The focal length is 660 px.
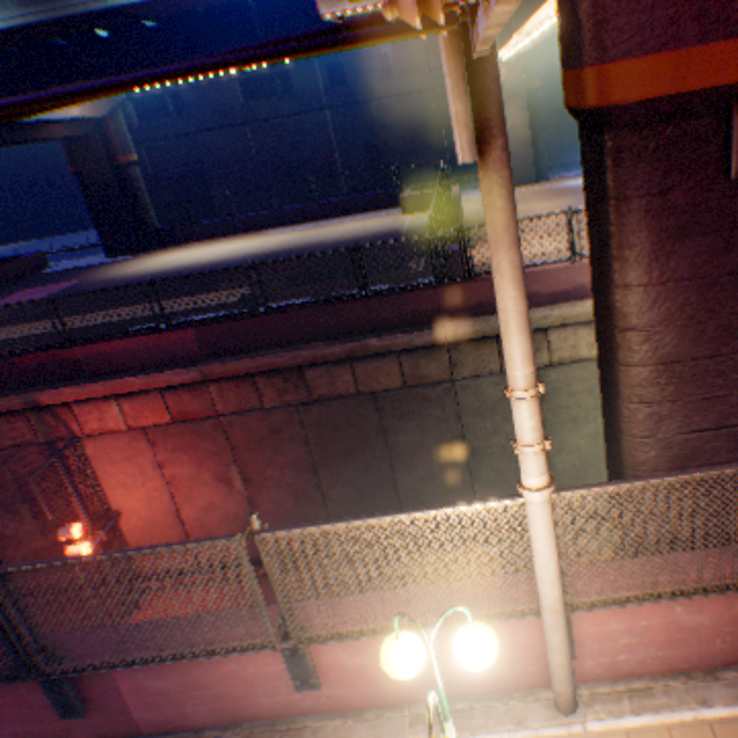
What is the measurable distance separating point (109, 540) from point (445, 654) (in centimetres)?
1577

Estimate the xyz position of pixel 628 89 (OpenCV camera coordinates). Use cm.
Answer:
(212, -225, 518)

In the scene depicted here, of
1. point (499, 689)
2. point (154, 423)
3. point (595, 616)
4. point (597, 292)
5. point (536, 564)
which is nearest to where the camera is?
point (536, 564)

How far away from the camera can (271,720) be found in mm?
6240

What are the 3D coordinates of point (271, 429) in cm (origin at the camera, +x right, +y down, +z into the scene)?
(-238, 161, 1729)

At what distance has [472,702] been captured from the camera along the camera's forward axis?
581 centimetres

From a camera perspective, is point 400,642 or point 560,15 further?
point 560,15

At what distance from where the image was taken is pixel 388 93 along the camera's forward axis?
45.4 m

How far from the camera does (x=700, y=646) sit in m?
5.38

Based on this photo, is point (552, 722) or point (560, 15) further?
point (560, 15)

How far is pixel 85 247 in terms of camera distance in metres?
49.7

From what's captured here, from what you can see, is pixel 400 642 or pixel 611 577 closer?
pixel 400 642

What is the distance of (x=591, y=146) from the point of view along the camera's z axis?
5937 mm

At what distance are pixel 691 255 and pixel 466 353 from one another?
10208mm

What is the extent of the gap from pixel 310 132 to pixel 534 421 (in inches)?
1766

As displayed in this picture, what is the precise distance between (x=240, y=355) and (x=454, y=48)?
13.7 meters

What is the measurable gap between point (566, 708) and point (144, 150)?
4919cm

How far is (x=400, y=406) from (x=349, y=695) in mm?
10765

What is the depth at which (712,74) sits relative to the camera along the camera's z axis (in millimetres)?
5025

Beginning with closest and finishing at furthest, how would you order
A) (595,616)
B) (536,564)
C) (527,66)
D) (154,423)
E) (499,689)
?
(536,564)
(595,616)
(499,689)
(154,423)
(527,66)

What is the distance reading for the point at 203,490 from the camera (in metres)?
18.3

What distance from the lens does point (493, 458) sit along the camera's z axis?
16.8 meters

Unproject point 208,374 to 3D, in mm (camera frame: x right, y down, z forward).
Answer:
(-3787, 179, 16665)
